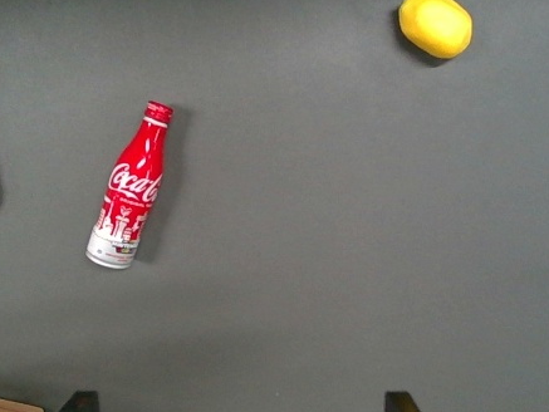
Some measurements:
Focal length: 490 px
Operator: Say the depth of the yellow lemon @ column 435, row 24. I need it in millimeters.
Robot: I'd estimate 514 mm.
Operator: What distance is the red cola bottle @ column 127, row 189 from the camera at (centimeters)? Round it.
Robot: Looks like 53 cm.
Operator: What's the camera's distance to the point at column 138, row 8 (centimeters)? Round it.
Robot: It's 54 cm away.
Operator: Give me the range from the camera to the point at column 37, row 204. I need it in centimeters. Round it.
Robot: I'd say 57 cm.
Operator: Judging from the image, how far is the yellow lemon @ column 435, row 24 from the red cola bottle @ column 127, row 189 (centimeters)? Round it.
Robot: The distance is about 37 cm.
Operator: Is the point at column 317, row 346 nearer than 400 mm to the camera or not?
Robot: no
